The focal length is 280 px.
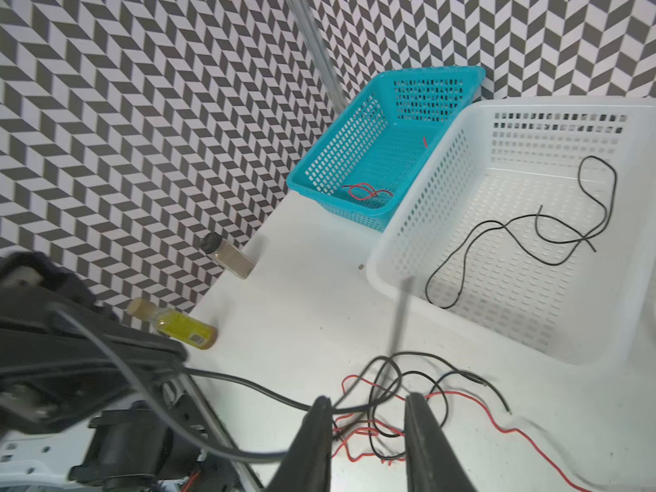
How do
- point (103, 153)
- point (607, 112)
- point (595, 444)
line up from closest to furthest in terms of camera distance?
point (595, 444), point (607, 112), point (103, 153)

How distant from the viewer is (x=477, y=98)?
521mm

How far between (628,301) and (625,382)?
0.353ft

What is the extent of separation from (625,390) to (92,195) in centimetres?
80.3

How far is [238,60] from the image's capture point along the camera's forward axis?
0.628 m

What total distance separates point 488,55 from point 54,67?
27.08 inches

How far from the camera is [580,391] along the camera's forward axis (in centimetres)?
26.8

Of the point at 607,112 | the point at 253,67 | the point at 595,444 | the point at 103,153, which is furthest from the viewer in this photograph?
the point at 253,67

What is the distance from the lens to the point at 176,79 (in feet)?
1.857

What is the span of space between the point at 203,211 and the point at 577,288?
2.307ft

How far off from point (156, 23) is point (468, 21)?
0.536 meters

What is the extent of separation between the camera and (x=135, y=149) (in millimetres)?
554

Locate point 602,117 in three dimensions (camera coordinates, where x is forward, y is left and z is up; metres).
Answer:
(0.329, -0.360, 0.158)

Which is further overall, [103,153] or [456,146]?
[103,153]

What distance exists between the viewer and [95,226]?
545 mm

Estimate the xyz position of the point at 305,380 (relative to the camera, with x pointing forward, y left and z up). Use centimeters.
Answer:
(43.5, 3.3, -20.1)

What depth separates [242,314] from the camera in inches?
22.97

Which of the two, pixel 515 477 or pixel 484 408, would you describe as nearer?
pixel 515 477

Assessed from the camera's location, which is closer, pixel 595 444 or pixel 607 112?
pixel 595 444

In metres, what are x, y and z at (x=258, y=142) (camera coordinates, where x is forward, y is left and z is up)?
(0.709, 0.166, 0.239)

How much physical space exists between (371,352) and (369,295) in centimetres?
9.0

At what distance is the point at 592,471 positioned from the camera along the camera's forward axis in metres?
0.232

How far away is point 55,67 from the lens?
1.518 feet
